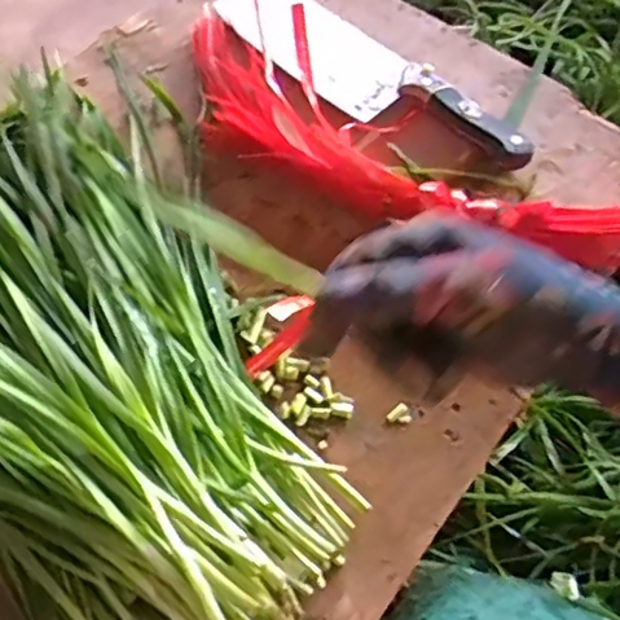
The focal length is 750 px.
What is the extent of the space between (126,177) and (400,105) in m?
0.220

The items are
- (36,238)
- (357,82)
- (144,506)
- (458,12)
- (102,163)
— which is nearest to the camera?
(144,506)

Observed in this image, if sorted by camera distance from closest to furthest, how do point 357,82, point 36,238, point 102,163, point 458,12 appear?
point 36,238, point 102,163, point 357,82, point 458,12

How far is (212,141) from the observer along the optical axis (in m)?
0.536

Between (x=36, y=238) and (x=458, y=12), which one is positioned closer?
(x=36, y=238)

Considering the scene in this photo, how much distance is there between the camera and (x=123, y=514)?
336 mm

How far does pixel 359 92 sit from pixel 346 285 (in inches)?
12.19

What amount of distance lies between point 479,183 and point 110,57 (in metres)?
0.309

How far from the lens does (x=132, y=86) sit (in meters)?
0.568

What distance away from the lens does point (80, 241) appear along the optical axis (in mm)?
438

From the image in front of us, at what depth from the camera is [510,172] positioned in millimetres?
552

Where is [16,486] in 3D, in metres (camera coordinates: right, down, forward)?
(-0.138, 0.082, 0.349)

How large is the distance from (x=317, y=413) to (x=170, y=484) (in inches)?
5.11

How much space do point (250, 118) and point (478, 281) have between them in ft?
0.977

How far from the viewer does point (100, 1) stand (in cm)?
110.6

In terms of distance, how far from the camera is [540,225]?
50.4 centimetres

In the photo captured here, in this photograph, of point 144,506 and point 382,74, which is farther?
point 382,74

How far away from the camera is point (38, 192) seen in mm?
469

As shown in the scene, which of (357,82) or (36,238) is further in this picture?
(357,82)

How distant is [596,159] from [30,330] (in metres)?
0.426

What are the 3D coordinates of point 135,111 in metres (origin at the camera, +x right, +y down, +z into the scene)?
(-0.134, -0.151, 0.558)

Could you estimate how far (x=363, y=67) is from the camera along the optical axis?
57.7 centimetres

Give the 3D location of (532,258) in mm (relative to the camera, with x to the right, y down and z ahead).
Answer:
(92, -22, 316)
